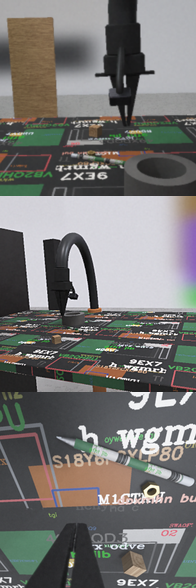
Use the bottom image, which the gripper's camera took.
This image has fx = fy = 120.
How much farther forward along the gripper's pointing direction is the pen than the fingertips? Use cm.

5.7 cm

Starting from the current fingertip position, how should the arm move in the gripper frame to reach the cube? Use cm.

right by 7.6 cm, then down by 12.6 cm, then forward by 4.9 cm

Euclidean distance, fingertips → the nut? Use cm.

10.4 cm

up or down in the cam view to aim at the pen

up

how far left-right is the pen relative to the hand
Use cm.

right by 4.7 cm

